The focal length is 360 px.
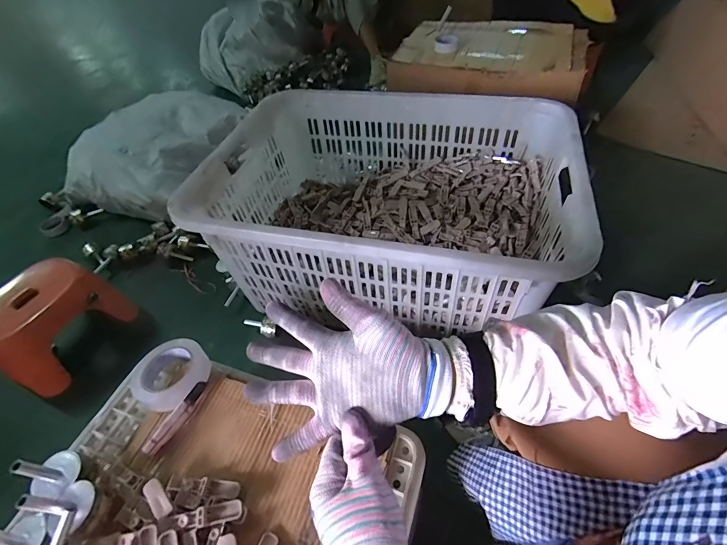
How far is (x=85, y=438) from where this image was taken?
56.9 cm

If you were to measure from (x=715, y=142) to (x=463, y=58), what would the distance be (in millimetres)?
952

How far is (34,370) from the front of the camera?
2.947ft

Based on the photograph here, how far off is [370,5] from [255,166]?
1.273 meters

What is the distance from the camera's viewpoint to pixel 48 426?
88.8 centimetres

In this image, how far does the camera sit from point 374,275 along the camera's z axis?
716mm

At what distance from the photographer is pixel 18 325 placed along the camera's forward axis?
88.6cm

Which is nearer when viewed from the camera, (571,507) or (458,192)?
(571,507)

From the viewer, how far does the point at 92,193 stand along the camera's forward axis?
1.330 m

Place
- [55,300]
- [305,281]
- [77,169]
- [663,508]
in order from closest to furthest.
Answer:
[663,508]
[305,281]
[55,300]
[77,169]

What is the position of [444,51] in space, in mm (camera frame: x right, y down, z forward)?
(257, -704, 1153)

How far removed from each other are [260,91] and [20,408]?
162.1cm

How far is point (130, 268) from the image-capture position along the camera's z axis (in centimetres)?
117.8

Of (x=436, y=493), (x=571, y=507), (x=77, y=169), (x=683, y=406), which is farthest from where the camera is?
(x=77, y=169)

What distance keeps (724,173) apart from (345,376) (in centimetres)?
151.1

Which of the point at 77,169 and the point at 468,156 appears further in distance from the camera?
the point at 77,169

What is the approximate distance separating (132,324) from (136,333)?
3.0 cm

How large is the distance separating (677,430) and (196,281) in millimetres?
1147

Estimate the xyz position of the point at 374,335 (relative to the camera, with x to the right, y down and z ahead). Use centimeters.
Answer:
(0.9, 5.4, 31.2)

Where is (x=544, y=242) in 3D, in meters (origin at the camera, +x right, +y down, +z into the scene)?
(0.399, -0.067, 0.797)

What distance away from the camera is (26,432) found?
878 millimetres

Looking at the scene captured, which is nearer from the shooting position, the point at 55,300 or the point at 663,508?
the point at 663,508

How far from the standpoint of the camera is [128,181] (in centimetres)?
122.0
